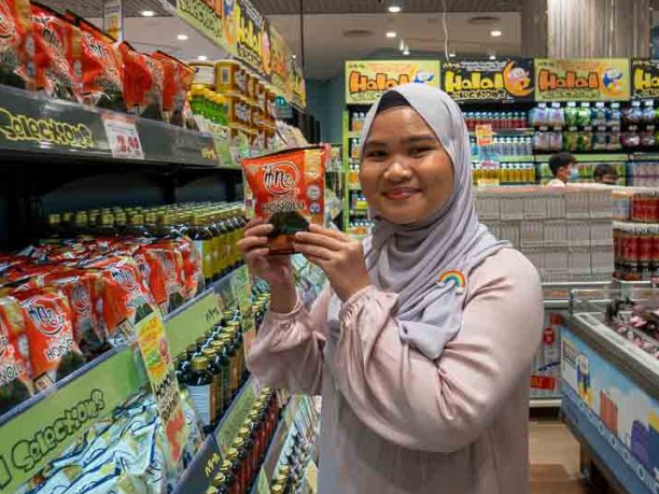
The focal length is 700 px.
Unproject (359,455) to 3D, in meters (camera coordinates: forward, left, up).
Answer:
(1.36, -0.06, -0.40)

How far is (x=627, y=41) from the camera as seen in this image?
29.4 feet

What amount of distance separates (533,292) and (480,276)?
0.10 meters

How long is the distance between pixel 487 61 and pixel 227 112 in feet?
21.4

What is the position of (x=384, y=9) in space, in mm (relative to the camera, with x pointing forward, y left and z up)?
(12516, -1013, 4338)

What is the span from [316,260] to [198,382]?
2.51ft

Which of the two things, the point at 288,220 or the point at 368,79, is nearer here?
the point at 288,220

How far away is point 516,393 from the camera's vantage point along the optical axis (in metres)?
1.35

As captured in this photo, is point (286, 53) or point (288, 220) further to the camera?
point (286, 53)

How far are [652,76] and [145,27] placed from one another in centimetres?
909

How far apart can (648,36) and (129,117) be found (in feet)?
30.2

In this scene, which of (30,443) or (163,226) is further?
(163,226)

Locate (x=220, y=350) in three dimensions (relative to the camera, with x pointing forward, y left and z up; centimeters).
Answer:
(209, 32, -30)

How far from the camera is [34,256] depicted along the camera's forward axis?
168 cm

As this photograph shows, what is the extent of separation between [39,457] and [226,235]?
154 cm

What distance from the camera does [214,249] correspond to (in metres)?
2.37

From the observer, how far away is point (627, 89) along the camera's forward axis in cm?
867

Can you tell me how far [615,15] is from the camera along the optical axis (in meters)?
9.01

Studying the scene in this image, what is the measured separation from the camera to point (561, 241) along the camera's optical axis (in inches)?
176

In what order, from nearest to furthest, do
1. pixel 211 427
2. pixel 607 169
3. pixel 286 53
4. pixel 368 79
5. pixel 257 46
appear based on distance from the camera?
1. pixel 211 427
2. pixel 257 46
3. pixel 286 53
4. pixel 607 169
5. pixel 368 79

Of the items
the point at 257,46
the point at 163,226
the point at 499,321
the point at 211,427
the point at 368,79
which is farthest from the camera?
the point at 368,79

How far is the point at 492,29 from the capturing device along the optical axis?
14.5 metres

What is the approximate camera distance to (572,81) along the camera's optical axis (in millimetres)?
8682
